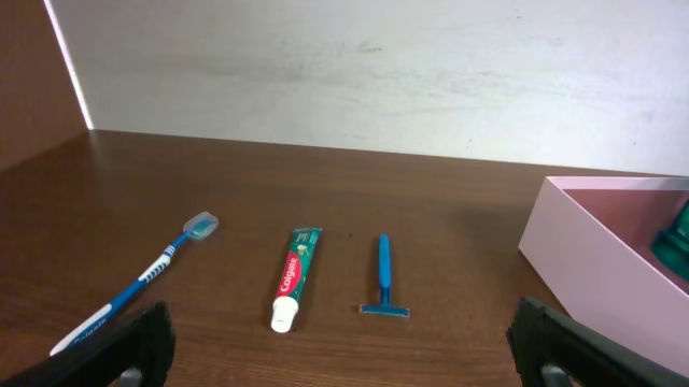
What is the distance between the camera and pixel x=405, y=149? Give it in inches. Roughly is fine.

25 in

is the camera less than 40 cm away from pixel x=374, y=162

No

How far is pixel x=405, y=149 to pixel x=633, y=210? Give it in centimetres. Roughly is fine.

33 cm

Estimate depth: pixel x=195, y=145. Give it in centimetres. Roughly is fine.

61 cm

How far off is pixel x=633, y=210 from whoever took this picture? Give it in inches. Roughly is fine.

15 in

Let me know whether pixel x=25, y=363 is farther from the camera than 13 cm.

Yes

